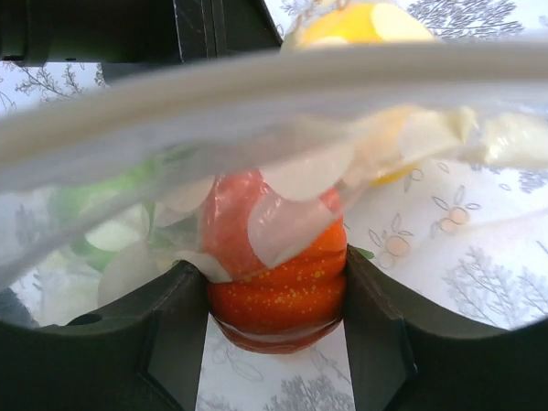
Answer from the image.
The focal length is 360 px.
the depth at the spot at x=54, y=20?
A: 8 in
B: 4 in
B: 4 in

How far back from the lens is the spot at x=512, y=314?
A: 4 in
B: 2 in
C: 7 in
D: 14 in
C: 7 in

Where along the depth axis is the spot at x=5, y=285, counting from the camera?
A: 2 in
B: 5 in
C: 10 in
C: 10 in

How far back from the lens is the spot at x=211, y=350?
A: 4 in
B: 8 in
B: 8 in

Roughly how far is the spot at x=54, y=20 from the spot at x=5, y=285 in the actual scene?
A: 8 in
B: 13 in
A: 8 in

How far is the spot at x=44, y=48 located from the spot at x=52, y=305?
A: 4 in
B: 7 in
B: 7 in

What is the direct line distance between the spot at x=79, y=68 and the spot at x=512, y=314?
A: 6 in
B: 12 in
B: 12 in

